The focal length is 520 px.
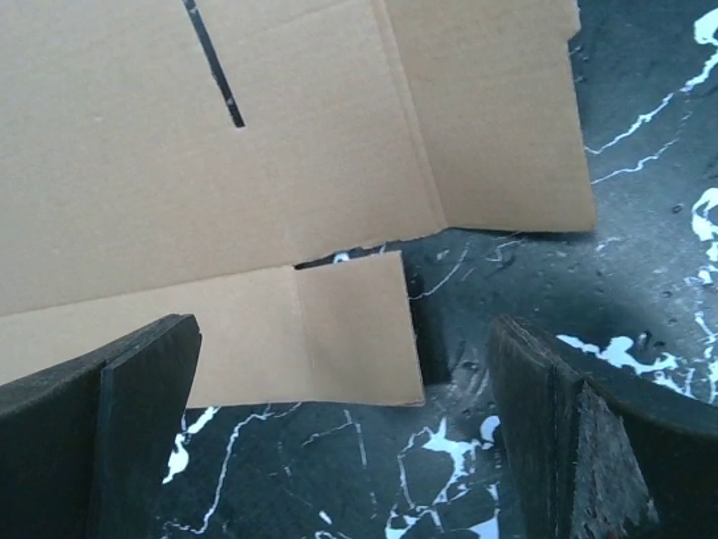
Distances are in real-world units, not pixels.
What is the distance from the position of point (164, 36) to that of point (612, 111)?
16.8cm

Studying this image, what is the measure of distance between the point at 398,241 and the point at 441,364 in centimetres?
5.1

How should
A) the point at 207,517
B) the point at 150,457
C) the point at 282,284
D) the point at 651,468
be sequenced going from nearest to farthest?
the point at 651,468 → the point at 150,457 → the point at 282,284 → the point at 207,517

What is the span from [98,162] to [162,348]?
5.42 inches

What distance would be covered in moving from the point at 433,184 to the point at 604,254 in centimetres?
6.5

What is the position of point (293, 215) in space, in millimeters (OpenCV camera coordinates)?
(-26, -22, 211)

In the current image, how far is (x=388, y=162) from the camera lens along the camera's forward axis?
0.632 ft

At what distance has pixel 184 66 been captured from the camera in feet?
0.653

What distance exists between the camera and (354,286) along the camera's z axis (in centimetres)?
20.5

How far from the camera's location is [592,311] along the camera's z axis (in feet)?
0.595

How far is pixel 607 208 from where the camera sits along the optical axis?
0.590 feet

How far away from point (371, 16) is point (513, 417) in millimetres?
134

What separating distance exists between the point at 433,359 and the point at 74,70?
190mm

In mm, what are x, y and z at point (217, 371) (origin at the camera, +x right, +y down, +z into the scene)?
(-66, 47, 243)

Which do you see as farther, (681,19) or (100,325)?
(100,325)

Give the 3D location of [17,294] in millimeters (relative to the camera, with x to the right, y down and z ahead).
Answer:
(-175, 13, 268)

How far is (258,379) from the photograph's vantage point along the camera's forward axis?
0.235 metres

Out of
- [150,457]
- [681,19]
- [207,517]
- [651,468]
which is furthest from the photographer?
[207,517]

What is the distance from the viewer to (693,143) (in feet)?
0.559

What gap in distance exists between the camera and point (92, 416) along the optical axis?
0.307ft

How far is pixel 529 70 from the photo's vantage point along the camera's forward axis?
0.150 m

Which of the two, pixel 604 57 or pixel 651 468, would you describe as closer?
pixel 651 468
